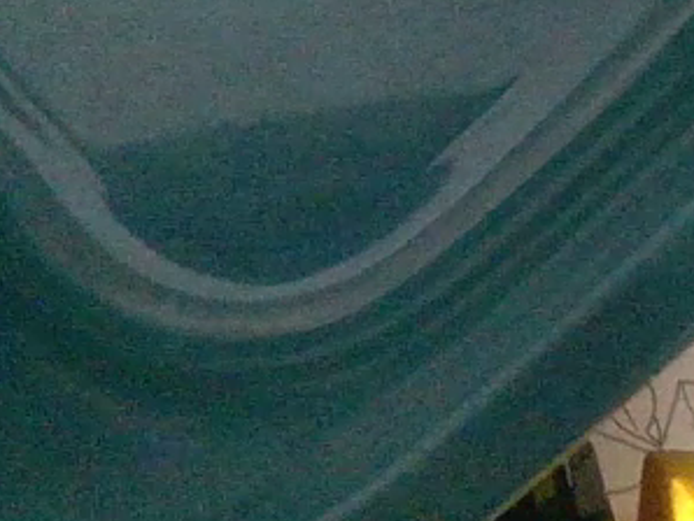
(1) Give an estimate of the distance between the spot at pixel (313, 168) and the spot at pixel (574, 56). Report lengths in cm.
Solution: Approximately 3.5 cm.
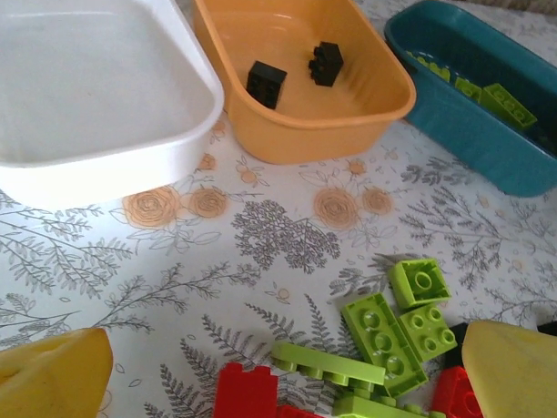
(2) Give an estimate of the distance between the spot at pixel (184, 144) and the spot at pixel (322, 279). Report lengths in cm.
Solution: Approximately 13.6 cm.
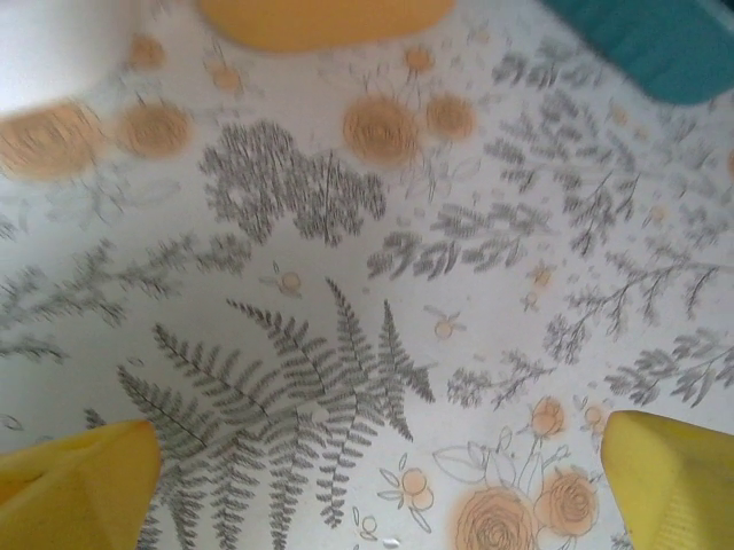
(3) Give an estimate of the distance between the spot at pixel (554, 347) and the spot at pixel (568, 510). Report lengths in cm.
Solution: Approximately 7.4 cm.
